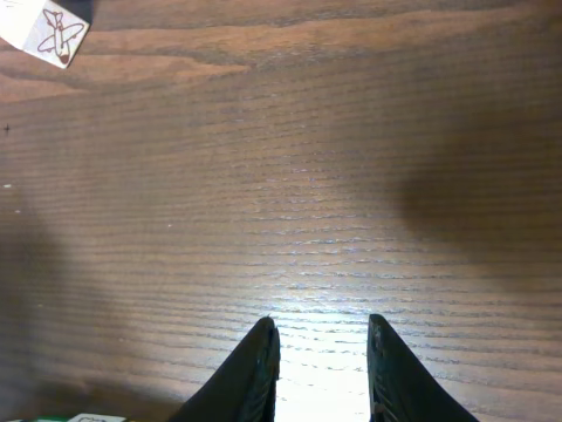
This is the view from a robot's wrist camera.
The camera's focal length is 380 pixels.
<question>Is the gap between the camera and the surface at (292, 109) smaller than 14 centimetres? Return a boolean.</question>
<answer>False</answer>
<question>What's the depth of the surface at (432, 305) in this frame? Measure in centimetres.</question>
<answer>It's about 16.1 centimetres away.</answer>
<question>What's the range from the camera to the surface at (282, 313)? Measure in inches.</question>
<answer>Approximately 7.2 inches.</answer>
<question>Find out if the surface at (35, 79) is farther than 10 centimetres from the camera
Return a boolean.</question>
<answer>True</answer>
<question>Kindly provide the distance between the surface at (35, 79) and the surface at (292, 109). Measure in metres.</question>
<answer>Roughly 0.165 metres in a straight line.</answer>
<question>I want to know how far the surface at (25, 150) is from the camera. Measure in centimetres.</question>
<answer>The depth is 24.2 centimetres.</answer>
